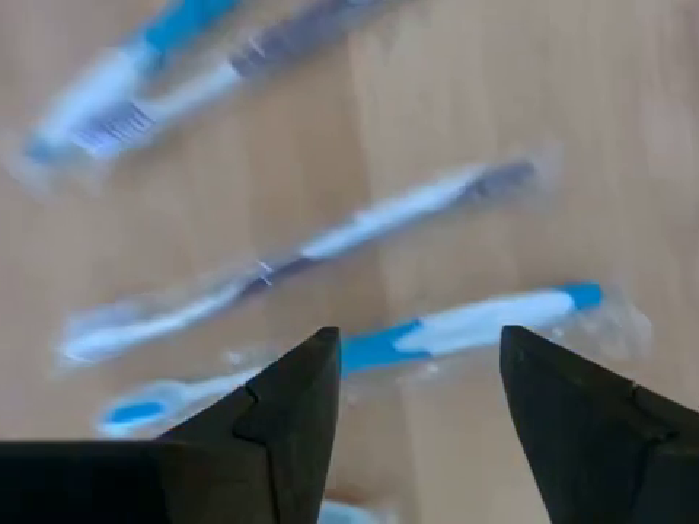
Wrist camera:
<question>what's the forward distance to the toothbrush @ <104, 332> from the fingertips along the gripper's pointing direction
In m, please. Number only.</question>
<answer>0.069</answer>
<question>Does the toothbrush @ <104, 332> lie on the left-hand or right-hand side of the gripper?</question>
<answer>left</answer>
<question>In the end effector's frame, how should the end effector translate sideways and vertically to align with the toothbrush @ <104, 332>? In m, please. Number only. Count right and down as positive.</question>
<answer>[-0.119, 0.036]</answer>
